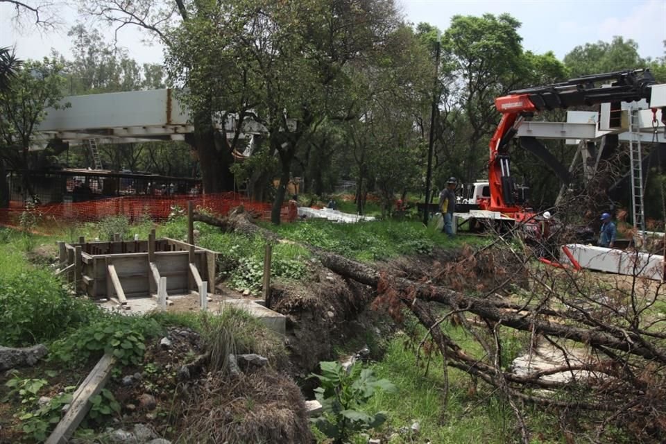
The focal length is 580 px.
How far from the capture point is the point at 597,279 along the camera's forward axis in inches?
282

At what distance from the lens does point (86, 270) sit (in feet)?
28.8

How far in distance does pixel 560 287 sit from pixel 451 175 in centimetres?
2945

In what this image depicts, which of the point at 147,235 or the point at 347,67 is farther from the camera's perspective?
the point at 347,67

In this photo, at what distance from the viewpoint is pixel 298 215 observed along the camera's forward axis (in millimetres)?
23859

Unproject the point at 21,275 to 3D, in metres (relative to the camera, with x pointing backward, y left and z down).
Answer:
(-7.14, 3.85, 0.65)

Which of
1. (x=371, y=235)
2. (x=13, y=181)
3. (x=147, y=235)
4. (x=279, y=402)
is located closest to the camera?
(x=279, y=402)

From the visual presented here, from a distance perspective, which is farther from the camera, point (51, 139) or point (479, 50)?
point (479, 50)

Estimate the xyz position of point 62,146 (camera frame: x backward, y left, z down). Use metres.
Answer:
(-26.88, 12.58, -3.53)

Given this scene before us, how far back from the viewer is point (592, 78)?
16.2 meters

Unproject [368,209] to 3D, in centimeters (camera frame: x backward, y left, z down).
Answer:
(-3553, -219, -79)

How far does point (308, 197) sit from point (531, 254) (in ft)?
99.7

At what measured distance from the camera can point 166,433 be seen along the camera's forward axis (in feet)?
16.9

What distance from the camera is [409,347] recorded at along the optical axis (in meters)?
8.82

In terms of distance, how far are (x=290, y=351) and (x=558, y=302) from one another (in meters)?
3.77

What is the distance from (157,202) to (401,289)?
978 cm

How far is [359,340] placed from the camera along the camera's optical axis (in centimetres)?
998

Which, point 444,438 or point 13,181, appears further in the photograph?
point 13,181

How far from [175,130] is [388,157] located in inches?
324

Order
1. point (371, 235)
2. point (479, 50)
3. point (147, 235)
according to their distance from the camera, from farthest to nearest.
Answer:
point (479, 50) > point (371, 235) > point (147, 235)

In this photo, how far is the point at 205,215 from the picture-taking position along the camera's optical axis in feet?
41.2

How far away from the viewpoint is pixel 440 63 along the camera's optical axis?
32.6 meters

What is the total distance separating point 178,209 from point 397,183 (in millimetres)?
11028
